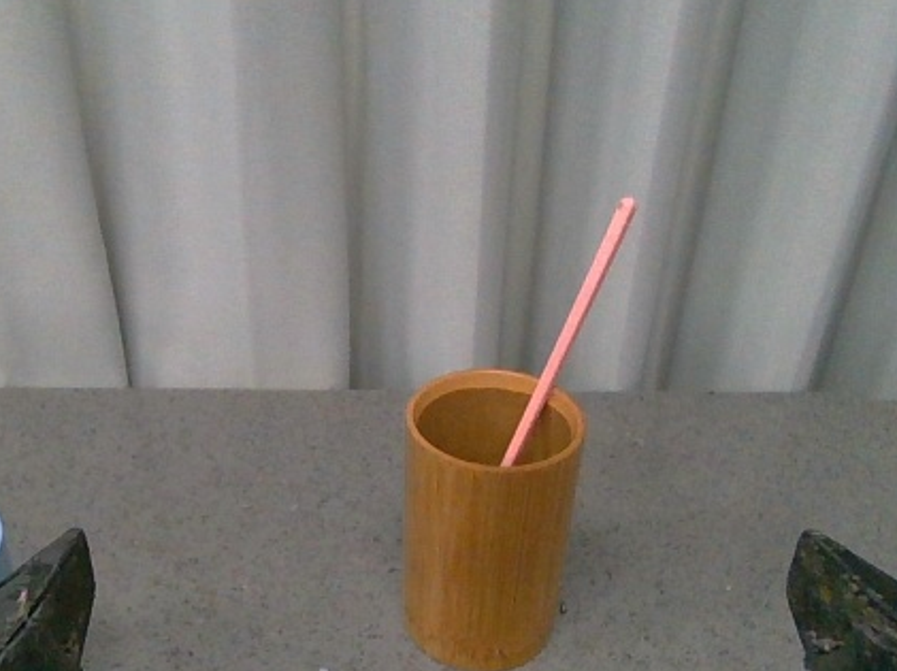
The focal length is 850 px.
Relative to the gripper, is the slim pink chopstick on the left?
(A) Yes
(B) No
B
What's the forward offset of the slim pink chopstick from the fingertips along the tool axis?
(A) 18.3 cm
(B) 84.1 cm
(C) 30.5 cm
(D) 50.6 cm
C
